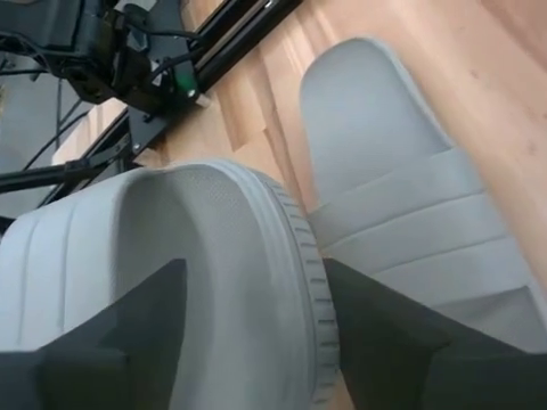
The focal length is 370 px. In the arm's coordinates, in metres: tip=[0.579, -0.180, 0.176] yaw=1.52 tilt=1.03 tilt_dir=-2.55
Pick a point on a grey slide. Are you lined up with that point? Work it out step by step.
Grey slide: at (406, 221)
Spot straight below the gripper: (260, 270)
Gap right in the picture ≈ 0.010 m
Gap up in the picture ≈ 0.042 m
Picture right, in the arm's axes = (cos(yaw), sin(yaw)) = (cos(1.52), sin(1.52)) = (0.051, 0.999)
Picture up, in the arm's axes = (-sin(yaw), cos(yaw)) = (-0.999, 0.051)
Move = gap right × picture right + gap up × picture up = 0.010 × (0.051, 0.999) + 0.042 × (-0.999, 0.051) = (-0.041, 0.012) m
Goal = tip + move = (0.579, -0.180) + (-0.041, 0.012) = (0.538, -0.168) m
Distance to move = √((-0.041)² + 0.012²) = 0.043 m
Lined up (within 0.02 m)? 0.043 ≥ 0.02, so no
